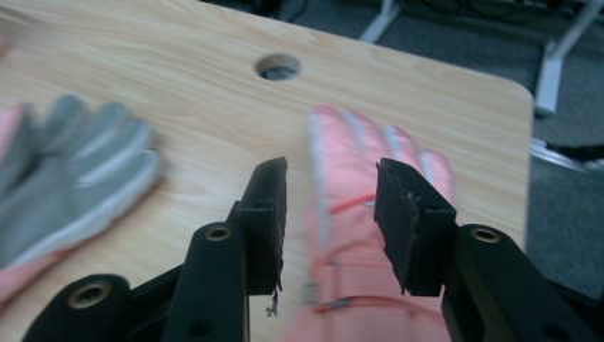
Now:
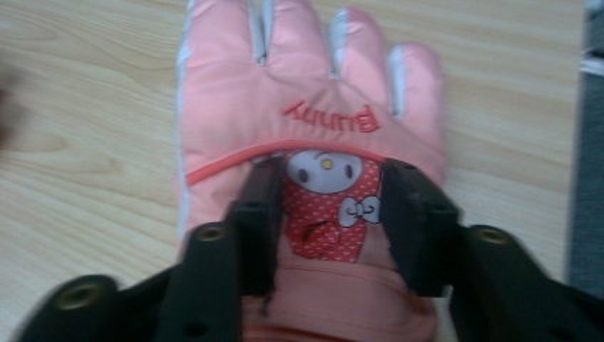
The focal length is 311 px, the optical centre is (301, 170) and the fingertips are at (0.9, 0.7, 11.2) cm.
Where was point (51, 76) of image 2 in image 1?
[186, 141]
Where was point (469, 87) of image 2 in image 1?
[465, 180]
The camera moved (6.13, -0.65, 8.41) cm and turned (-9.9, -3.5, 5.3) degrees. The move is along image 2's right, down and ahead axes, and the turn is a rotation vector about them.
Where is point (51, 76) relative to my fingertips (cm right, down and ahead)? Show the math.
In image 1: (186, 141)
Lens distortion: small
With the camera's turn undone = (186, 141) rotated by (9.9, 3.5, -5.3) degrees = (200, 97)
Disparity in x = 200 − 51 = 149 px
Pixels from centre = 200 − 301 = -101 px
Depth = (focal length × move right − pixels from centre × move ahead) ÷ disparity = (311 × 6.13 − (-101) × 8.41) ÷ 149 = (1906.43 − (-849.41)) ÷ 149 = 2755.84 ÷ 149 = 18.5 cm
Right of the camera ≈ -15.0 cm
Down from the camera ≈ -5.7 cm
Offset = (right, down, depth) − fingertips = (-15.0, -5.7, 18.5) − (0.9, 0.7, 11.2) = (-15.9, -6.4, 7.3) cm
Is that point where the fingertips would close? no
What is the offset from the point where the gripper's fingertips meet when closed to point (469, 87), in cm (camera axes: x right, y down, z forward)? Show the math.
In image 1: (465, 180)
Lens distortion: small
With the camera's turn undone = (465, 180) rotated by (9.9, 3.5, -5.3) degrees = (490, 108)
Disparity in x = 490 − 469 = 21 px
Pixels from centre = 490 − 301 = 189 px
Depth = (focal length × move right − pixels from centre × move ahead) ÷ disparity = (311 × 6.13 − 189 × 8.41) ÷ 21 = (1906.43 − 1589.49) ÷ 21 = 316.94 ÷ 21 = 15.1 cm
Right of the camera = (x − centre x) × depth ÷ focal length = (469 − 301) × 15.1 ÷ 311 = 8.2 cm
Down from the camera = (y − centre y) × depth ÷ focal length = (87 − 170) × 15.1 ÷ 311 = -4.0 cm
Offset = (right, down, depth) − fingertips = (8.2, -4.0, 15.1) − (0.9, 0.7, 11.2) = (7.3, -4.7, 3.9) cm
Is that point where the fingertips would close? no
